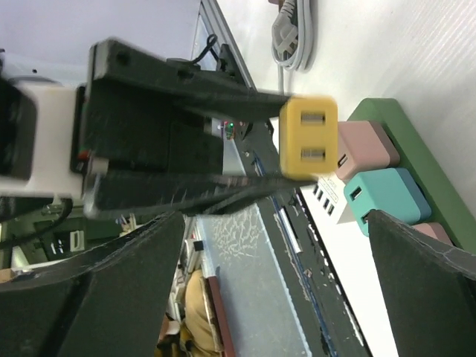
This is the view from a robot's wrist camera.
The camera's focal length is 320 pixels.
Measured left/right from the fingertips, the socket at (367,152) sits 0.065 meters right.
